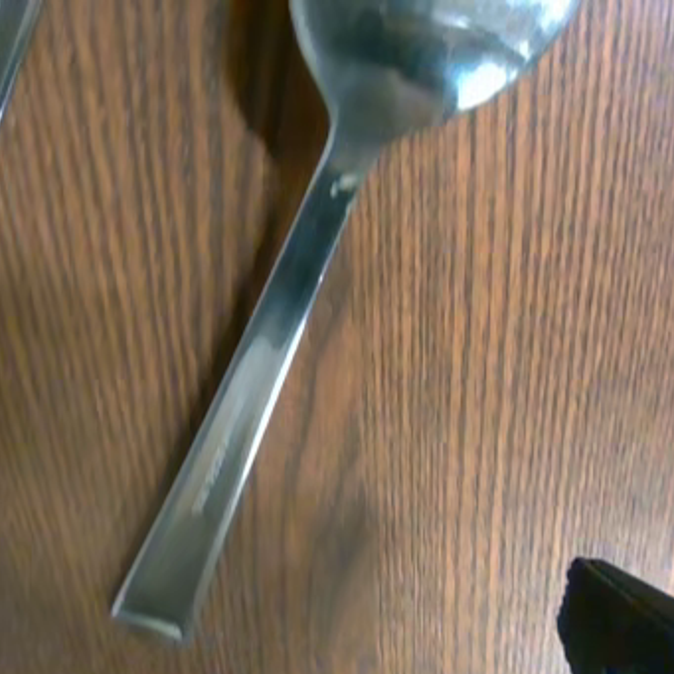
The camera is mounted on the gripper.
> How far to the left or right of where the gripper is pointing is the utensil @ (408, 58) (cm)?
right 2.2
> Tell me whether the utensil @ (408, 58) is above or below the gripper axis in the wrist view, and how far. Answer in cm.
up 7.2
> Relative to my fingertips, how far to the side is the shiny metal handle @ (170, 572) (cm)?
left 1.8
> how much further does the gripper need to advance to be level with the shiny metal handle @ (170, 572)
Answer in cm.
4.2
> Compute the depth of the utensil @ (408, 58) in camera coordinates. Answer in cm.
8.8
